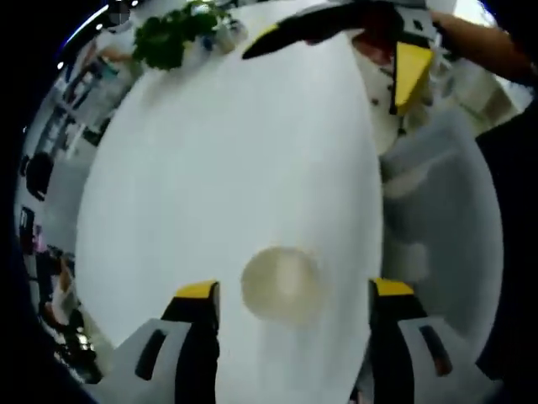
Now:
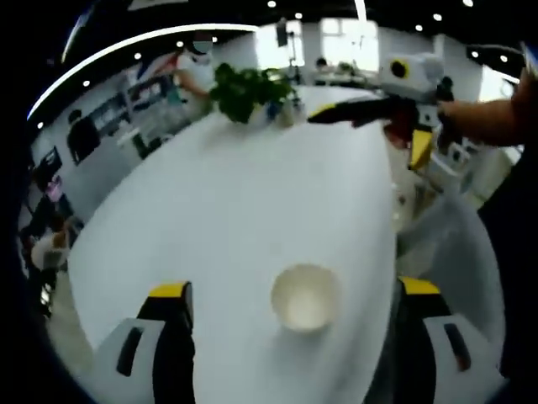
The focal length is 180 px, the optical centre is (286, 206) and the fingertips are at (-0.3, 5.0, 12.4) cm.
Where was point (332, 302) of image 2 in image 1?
[313, 289]
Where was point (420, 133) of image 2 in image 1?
[410, 48]
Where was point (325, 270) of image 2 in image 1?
[300, 253]
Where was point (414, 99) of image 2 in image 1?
[390, 2]
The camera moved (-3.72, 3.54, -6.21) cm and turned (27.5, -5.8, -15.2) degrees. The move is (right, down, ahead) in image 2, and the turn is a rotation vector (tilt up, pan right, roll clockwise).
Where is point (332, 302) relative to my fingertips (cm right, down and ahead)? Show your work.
In image 1: (313, 289)
Lens distortion: significant, but it mostly cancels in the depth
Without the rotation = (313, 289) rotated by (-27.5, 5.8, 15.2) degrees = (300, 452)
Shift in y = 452 - 302 = 150 px
Pixels from centre = 452 - 206 = 246 px
Depth = (focal length · move down - pixels from centre · move ahead) / shift = (180 · 3.54 - 246 · (-6.21)) / 150 = (637.2 - (-1527.66)) / 150 = 2164.86 / 150 = 14.4 cm
Right of the camera ≈ 4.2 cm
Down from the camera ≈ 8.7 cm
From the fingertips = (right, down, depth) - fingertips = (4.2, 8.7, 14.4) - (-0.3, 5.0, 12.4) = (4.5, 3.7, 2.0) cm
Would closing now pinch that exact spot? no
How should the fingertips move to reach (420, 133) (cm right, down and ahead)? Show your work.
In image 1: (410, 48)
Lens distortion: too large to triangulate
Estimated depth ≈ 13.1 cm
Right of the camera ≈ 13.4 cm
Down from the camera ≈ -7.3 cm
From the fingertips = (right, down, depth) - fingertips = (13.4, -7.3, 13.1) - (-0.3, 5.0, 12.4) = (13.7, -12.3, 0.7) cm
Would closing now pinch that exact spot? no
